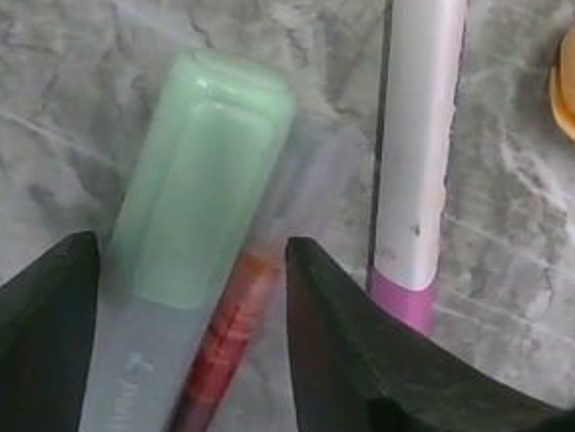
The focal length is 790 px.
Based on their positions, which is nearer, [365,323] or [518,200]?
[365,323]

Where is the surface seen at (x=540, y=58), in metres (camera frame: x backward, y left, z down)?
(-0.149, -0.047, -0.030)

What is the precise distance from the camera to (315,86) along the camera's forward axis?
14.6 cm

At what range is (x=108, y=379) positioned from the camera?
5.85 inches

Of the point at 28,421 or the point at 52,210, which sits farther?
the point at 52,210

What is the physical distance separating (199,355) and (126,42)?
0.066m

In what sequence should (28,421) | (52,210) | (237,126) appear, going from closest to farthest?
(28,421) → (237,126) → (52,210)

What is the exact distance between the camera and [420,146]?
144mm

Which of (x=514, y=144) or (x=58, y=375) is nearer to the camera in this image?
(x=58, y=375)

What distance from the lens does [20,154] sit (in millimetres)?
144

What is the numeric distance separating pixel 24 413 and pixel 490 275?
110mm

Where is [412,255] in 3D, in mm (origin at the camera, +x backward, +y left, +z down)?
(-154, -24, 7)

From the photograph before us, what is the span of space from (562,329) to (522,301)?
1.3 centimetres

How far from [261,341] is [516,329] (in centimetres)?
5.7

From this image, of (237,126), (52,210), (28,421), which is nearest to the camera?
(28,421)

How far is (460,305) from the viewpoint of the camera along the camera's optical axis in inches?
6.94

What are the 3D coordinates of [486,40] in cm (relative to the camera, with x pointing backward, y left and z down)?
(-14.6, -3.7, -3.2)

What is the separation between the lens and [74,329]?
123mm

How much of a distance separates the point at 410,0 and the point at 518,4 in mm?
24

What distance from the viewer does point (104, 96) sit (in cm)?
14.1

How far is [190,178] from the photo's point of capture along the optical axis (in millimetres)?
128

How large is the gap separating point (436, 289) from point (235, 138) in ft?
0.224

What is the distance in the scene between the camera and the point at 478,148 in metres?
0.157
